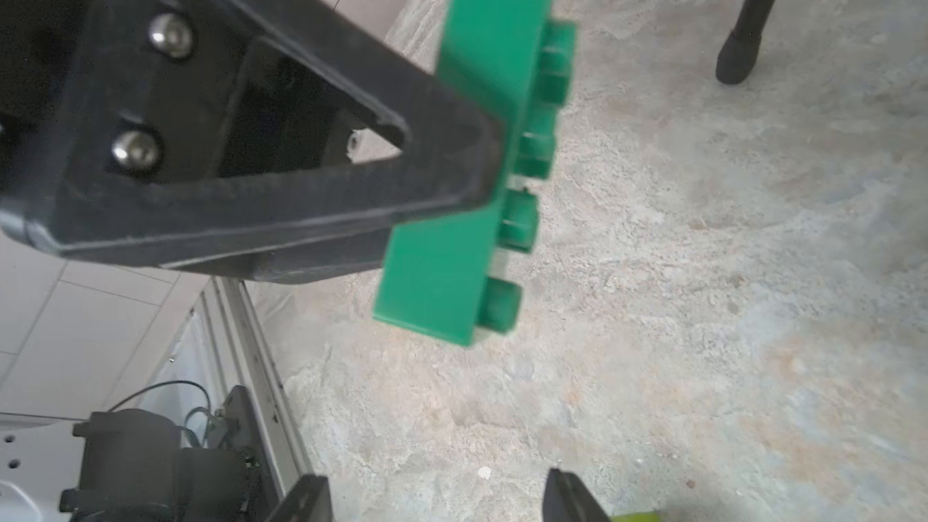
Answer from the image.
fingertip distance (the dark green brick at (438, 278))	4 centimeters
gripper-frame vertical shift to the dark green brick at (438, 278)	4 centimeters up
